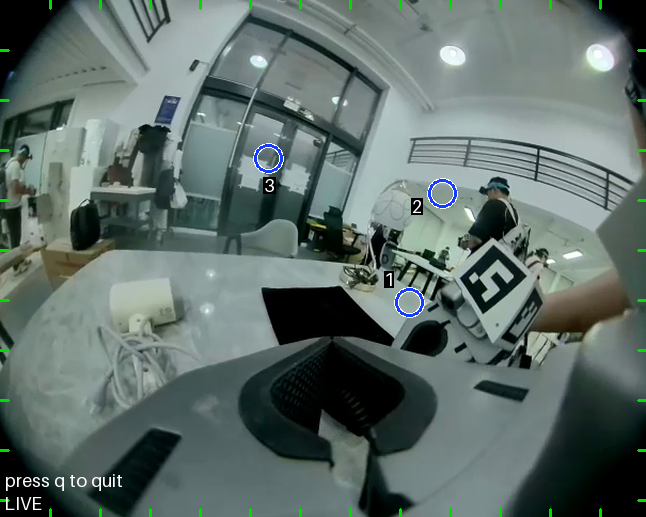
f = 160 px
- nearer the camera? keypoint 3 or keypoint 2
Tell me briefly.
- Closer: keypoint 3
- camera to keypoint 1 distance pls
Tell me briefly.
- I'd say 0.57 metres.
